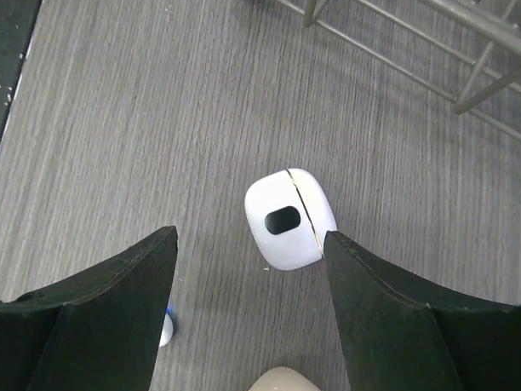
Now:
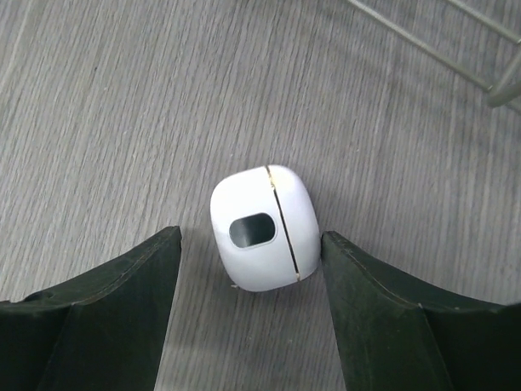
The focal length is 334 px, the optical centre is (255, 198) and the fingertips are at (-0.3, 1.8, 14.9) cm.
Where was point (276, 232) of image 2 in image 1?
[301, 221]
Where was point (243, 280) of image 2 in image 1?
[275, 261]
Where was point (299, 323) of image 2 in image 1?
[321, 294]
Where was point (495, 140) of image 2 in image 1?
[463, 138]
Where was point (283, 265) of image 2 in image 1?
[307, 247]
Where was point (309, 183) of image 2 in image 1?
[320, 181]
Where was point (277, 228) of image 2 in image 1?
[302, 218]
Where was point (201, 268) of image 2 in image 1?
[237, 256]
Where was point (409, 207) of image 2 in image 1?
[401, 195]
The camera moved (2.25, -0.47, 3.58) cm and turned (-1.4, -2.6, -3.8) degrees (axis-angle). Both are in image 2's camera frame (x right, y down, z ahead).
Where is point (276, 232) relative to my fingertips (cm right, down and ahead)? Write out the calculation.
In image 1: (301, 221)
Lens distortion: small
With the camera's turn undone = (301, 221) rotated by (1.4, 2.6, 3.8) degrees = (315, 216)
Shift in x = 315 − 276 = 39 px
Pixels from centre = 315 − 255 = 60 px
Depth = (focal length × move right − pixels from centre × move ahead) ÷ shift = (334 × 2.25 − 60 × 3.58) ÷ 39 = (751.5 − 214.8) ÷ 39 = 536.7 ÷ 39 = 13.8 cm
Right of the camera = (x − centre x) × depth ÷ focal length = (276 − 255) × 13.8 ÷ 334 = 0.9 cm
Down from the camera = (y − centre y) × depth ÷ focal length = (232 − 198) × 13.8 ÷ 334 = 1.4 cm
Offset = (right, down, depth) − fingertips = (0.9, 1.4, 13.8) − (-0.3, 1.8, 14.9) = (1.2, -0.4, -1.1) cm
Would closing now pinch that exact spot? maybe
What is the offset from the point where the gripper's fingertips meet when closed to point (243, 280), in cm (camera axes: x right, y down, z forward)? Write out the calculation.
In image 1: (275, 261)
Lens distortion: small
With the camera's turn undone = (275, 261) rotated by (1.4, 2.6, 3.8) degrees = (286, 254)
Shift in x = 286 − 243 = 43 px
Pixels from centre = 286 − 255 = 31 px
Depth = (focal length × move right − pixels from centre × move ahead) ÷ shift = (334 × 2.25 − 31 × 3.58) ÷ 43 = (751.5 − 110.98) ÷ 43 = 640.52 ÷ 43 = 14.9 cm
Right of the camera = (x − centre x) × depth ÷ focal length = (243 − 255) × 14.9 ÷ 334 = -0.5 cm
Down from the camera = (y − centre y) × depth ÷ focal length = (280 − 198) × 14.9 ÷ 334 = 3.7 cm
Offset = (right, down, depth) − fingertips = (-0.5, 3.7, 14.9) − (-0.3, 1.8, 14.9) = (-0.2, 1.9, 0.0) cm
Would closing now pinch that exact spot? maybe
